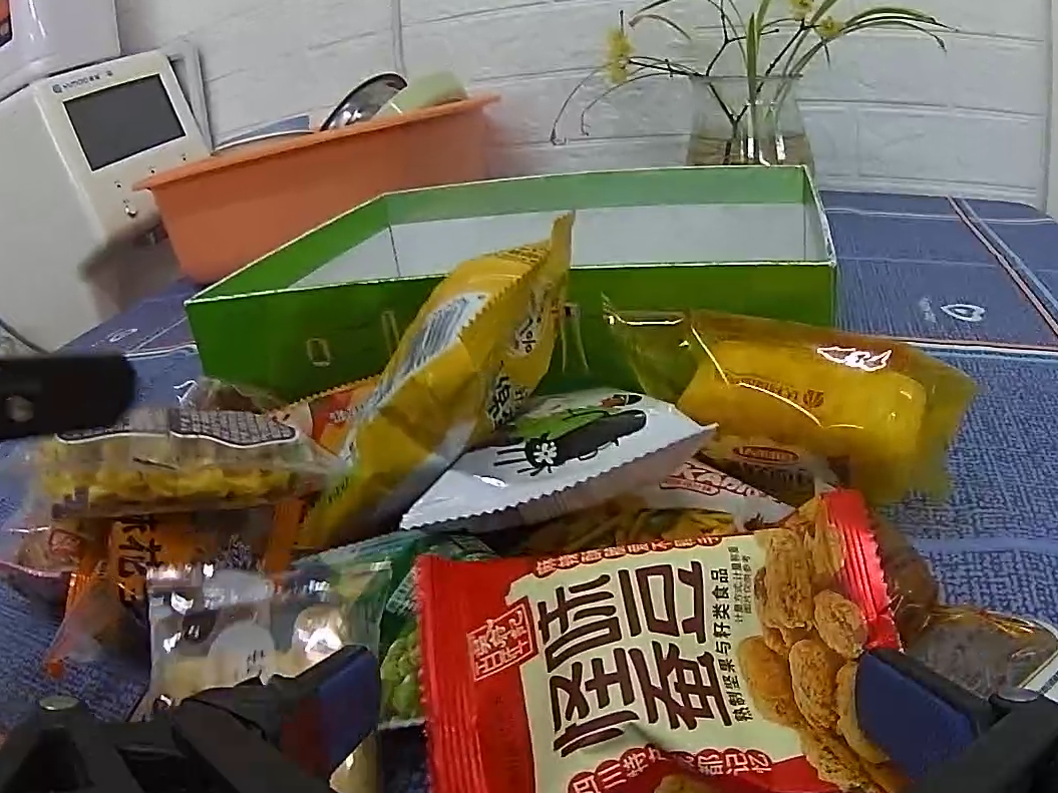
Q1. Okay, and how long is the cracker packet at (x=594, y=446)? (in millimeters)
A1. 70mm.

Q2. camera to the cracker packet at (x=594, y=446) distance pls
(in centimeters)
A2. 19.1cm.

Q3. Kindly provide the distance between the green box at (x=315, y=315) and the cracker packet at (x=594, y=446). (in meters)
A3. 0.159m.

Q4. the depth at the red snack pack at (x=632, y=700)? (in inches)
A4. 5.3in.

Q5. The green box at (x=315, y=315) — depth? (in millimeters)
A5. 282mm.

